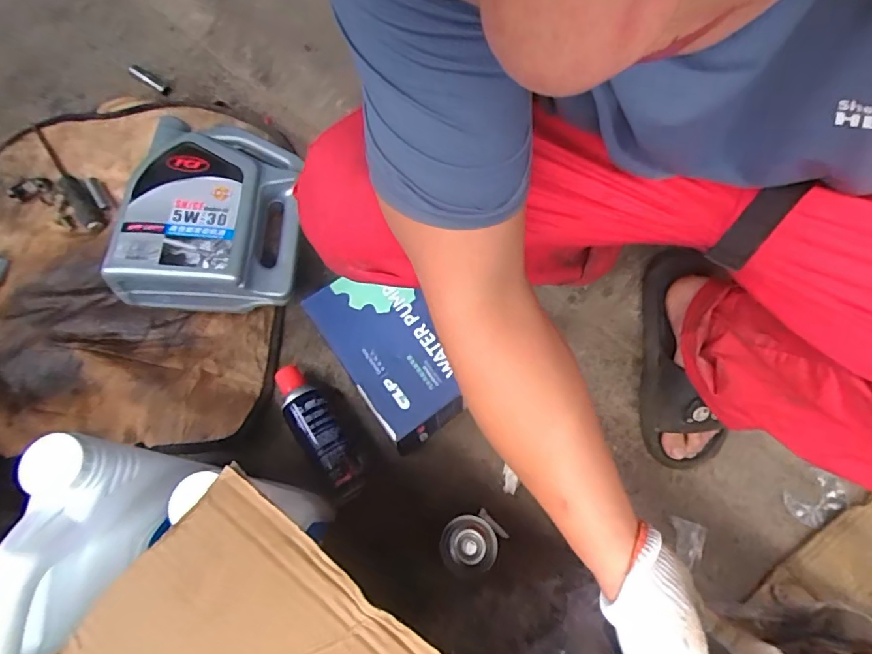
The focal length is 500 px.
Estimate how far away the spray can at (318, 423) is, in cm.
65.4
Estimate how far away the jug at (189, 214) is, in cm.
69.9
